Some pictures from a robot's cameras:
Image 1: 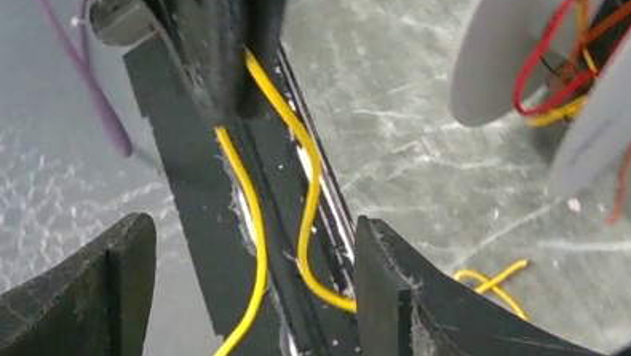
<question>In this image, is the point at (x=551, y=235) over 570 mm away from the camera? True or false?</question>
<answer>False.</answer>
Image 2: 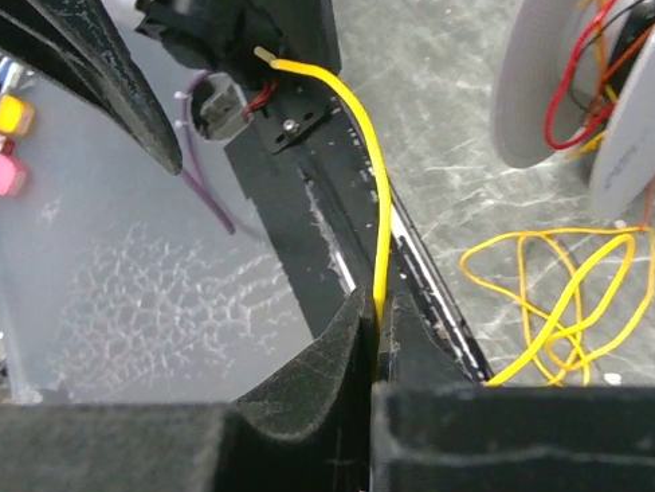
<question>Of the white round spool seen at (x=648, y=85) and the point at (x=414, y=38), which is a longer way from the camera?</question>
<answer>The point at (x=414, y=38).</answer>
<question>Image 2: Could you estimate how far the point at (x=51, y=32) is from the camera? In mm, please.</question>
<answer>177 mm.</answer>
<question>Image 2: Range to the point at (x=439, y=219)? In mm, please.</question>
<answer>462 mm.</answer>
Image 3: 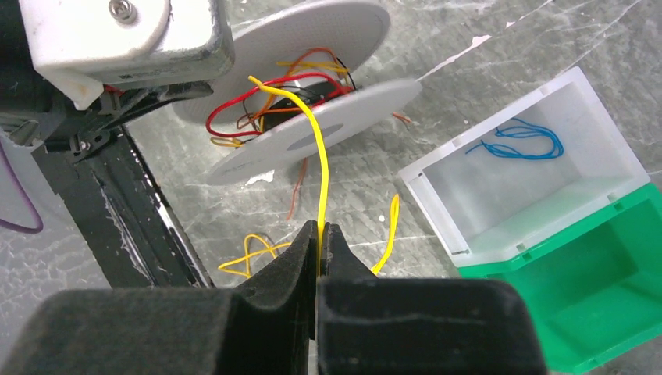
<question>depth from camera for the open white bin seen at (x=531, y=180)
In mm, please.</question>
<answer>375 mm.</answer>
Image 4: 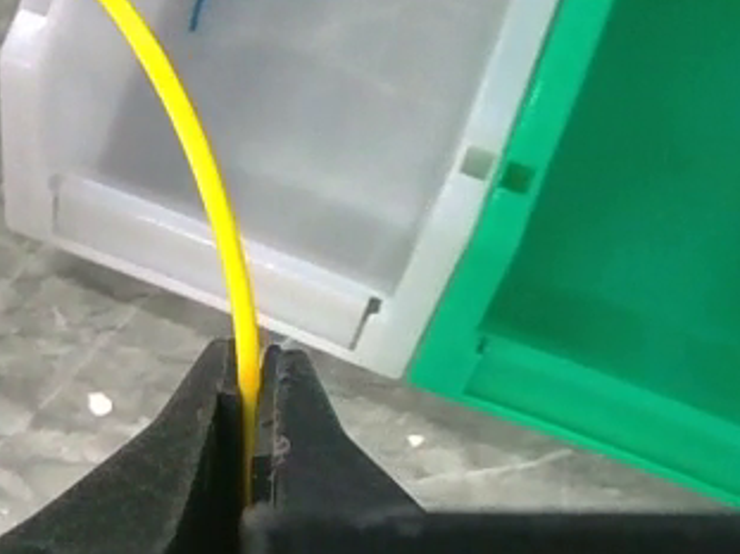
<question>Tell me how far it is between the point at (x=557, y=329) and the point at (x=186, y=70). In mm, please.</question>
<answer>140 mm.</answer>
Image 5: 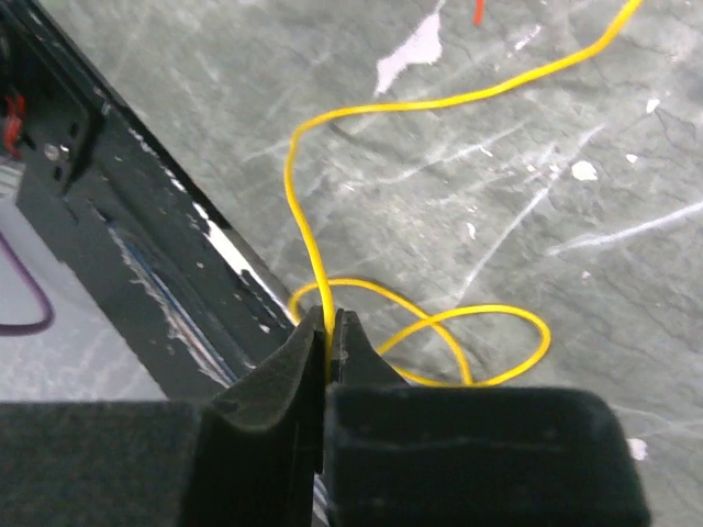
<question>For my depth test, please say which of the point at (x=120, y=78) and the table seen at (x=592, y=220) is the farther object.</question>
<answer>The point at (x=120, y=78).</answer>
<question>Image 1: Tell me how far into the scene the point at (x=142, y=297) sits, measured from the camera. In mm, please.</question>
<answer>135 mm.</answer>
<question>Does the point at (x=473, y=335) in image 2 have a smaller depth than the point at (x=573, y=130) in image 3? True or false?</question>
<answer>False.</answer>
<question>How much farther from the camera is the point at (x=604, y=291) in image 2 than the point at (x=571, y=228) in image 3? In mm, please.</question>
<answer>87 mm.</answer>
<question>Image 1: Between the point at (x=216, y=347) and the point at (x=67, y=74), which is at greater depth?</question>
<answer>The point at (x=67, y=74).</answer>
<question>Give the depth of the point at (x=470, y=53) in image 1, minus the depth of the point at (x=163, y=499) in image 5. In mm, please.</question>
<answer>292 mm.</answer>
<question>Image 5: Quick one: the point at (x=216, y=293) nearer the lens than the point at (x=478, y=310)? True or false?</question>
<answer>False.</answer>
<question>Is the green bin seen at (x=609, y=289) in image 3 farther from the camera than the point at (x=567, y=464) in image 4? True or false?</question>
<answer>True.</answer>
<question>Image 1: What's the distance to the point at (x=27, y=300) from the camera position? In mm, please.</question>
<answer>96 mm.</answer>
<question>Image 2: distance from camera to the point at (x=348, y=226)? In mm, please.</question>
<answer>506 mm.</answer>
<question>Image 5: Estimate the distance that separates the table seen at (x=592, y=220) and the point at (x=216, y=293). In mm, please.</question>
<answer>194 mm.</answer>
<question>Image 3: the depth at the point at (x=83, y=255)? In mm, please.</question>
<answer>440 mm.</answer>
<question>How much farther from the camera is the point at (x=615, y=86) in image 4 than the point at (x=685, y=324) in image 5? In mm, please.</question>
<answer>158 mm.</answer>
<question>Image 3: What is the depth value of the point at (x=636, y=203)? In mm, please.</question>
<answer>293 mm.</answer>
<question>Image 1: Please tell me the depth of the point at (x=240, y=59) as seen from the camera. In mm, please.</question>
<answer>170 mm.</answer>
